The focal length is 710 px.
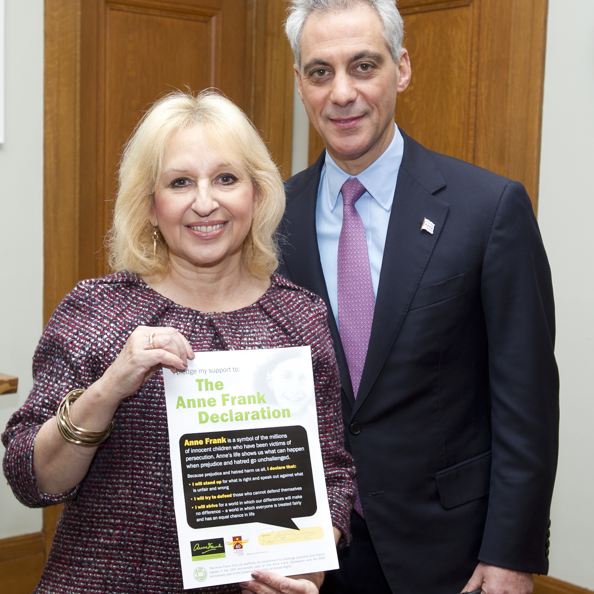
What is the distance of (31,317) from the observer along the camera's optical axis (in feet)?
10.6

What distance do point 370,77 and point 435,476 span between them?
0.97 meters

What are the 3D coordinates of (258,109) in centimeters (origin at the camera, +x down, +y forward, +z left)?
(-104, 398, 21)

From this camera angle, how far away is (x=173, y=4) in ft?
12.1

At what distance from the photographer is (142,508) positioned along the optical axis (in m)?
1.31

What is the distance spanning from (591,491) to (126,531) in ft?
6.92

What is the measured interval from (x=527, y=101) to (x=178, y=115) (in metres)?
1.90

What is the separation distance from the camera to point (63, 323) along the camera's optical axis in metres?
1.34

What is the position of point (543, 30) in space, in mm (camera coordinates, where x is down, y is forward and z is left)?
(-1040, 2785, -959)

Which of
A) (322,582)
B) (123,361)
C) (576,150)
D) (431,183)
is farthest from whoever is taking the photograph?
(576,150)

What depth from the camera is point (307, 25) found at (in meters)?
1.77

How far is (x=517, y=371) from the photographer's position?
1.62m

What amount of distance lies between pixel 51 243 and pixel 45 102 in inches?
24.5

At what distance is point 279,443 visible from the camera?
4.29 ft

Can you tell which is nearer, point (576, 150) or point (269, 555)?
point (269, 555)

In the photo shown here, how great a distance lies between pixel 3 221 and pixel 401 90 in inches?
76.9

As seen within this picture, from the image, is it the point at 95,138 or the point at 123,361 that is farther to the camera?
the point at 95,138

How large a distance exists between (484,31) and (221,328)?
2.22 meters

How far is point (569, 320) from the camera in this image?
2.81 m

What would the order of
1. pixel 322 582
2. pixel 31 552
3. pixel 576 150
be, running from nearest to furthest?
pixel 322 582 → pixel 576 150 → pixel 31 552

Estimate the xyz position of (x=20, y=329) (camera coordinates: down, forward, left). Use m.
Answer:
(0.15, 3.19, 1.23)

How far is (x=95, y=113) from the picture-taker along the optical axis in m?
3.48

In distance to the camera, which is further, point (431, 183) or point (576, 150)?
point (576, 150)
